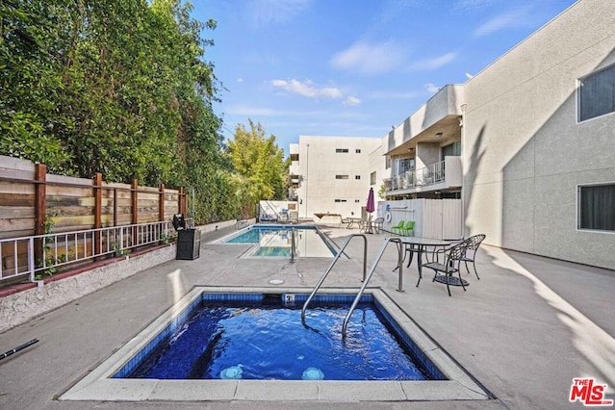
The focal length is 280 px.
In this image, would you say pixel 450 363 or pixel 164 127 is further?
pixel 164 127

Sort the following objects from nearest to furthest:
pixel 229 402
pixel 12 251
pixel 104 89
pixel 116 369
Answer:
pixel 229 402
pixel 116 369
pixel 12 251
pixel 104 89

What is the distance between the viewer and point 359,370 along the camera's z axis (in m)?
3.07

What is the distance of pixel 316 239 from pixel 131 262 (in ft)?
28.4

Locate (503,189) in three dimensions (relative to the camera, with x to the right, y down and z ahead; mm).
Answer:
(6788, -551, 9789)

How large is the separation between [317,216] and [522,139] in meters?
17.2

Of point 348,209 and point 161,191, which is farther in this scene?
point 348,209

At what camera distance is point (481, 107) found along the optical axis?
1087 centimetres

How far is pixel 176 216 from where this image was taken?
7.59 meters

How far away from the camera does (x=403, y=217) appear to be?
45.9 feet

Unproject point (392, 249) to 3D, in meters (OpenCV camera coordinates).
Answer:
(2.91, 1.53, 9.73)

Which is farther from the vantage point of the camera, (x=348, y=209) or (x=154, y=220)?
(x=348, y=209)

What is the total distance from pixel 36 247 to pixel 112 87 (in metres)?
3.42

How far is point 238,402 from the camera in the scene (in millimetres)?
2058

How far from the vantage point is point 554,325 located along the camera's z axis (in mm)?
3461

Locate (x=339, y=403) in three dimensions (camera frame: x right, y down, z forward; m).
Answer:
(0.23, 1.45, 2.07)

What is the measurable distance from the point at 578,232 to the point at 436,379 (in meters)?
7.37

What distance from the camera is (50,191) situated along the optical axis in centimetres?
404

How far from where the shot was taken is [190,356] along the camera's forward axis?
3.34 metres

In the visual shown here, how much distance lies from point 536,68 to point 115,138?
1138cm

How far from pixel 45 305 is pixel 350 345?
3948mm

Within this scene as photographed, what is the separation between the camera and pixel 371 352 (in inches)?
134

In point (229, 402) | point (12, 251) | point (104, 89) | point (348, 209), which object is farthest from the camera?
point (348, 209)
